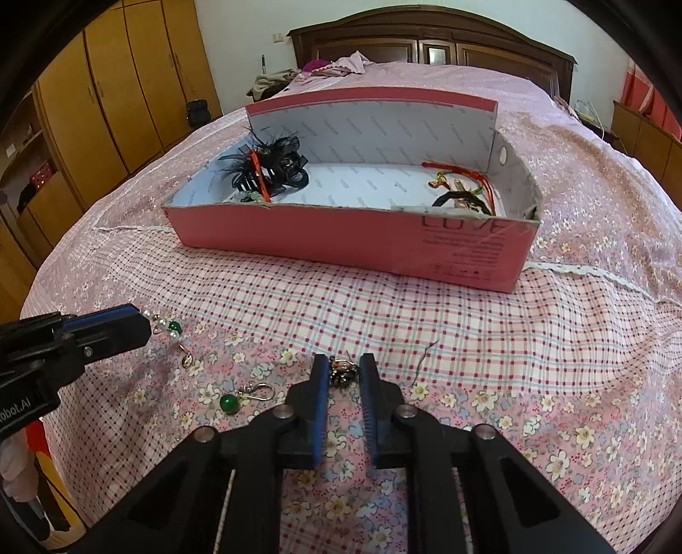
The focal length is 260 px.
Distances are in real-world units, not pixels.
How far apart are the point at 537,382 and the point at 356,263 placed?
0.12m

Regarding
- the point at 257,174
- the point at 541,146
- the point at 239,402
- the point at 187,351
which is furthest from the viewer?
the point at 541,146

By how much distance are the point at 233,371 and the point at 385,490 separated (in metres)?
0.09

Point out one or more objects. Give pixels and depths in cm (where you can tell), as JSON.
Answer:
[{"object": "green bead earring", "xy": [239, 398], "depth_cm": 11.3}, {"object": "loose thread", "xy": [423, 356]}]

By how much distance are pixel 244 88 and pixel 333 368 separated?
2.53m

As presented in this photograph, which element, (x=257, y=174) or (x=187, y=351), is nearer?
(x=187, y=351)

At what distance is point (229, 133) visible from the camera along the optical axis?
0.47 m

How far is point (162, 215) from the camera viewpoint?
25.3 centimetres

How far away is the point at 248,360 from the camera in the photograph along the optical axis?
127 mm

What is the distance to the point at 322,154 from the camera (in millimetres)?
267

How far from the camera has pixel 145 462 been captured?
90mm

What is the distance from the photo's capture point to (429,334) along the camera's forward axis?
0.12 metres

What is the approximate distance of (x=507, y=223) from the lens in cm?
10.1

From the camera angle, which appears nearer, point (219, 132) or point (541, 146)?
point (541, 146)

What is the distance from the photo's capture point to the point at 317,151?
26.6 cm

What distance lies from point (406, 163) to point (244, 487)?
28.6 cm

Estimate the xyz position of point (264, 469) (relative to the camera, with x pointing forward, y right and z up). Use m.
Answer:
(0.053, -0.019, -0.043)

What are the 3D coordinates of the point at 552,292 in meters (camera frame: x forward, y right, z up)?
(0.121, 0.127, 0.002)
